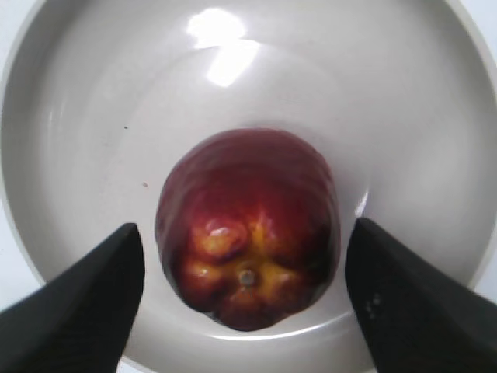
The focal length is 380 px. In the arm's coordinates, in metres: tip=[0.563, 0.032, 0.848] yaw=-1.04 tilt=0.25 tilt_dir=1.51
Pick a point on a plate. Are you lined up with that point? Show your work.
Plate: pixel (70, 117)
Where the gripper would land: (246, 252)
Error right in the picture: about -0.090 m
Error up in the picture: about 0.033 m
Picture right, in the arm's axes = (cos(yaw), sin(yaw)) = (cos(-1.04), sin(-1.04)) = (0.506, -0.862)
Picture up, in the arm's axes = (-sin(yaw), cos(yaw)) = (0.862, 0.506)
Move = error right * picture right + error up * picture up = -0.090 * (0.506, -0.862) + 0.033 * (0.862, 0.506) = (-0.017, 0.094) m
Goal = tip + move = (0.563, 0.032) + (-0.017, 0.094) = (0.546, 0.126) m
Distance to move = sqrt((-0.017)^2 + 0.094^2) = 0.096 m
Lined up (within 0.02 m)? 0.096 >= 0.02, so no
